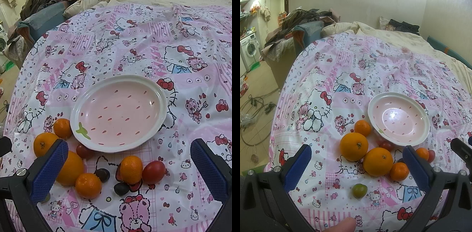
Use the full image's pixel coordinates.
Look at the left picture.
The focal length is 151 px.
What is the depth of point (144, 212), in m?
0.164
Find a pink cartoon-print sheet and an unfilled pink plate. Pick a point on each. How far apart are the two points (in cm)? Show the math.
Pink cartoon-print sheet: pixel (220, 72), depth ~ 31.6 cm
Unfilled pink plate: pixel (119, 113), depth ~ 32.2 cm
Gap in the image plane ~ 26.4 cm
Depth gap = 32.2 - 31.6 = 0.6 cm
Total distance = sqrt(gap in the image plane**2 + depth gap**2) = sqrt(26.4**2 + 0.6**2) = 26.4 cm
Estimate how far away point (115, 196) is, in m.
0.195
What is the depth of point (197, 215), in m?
0.140
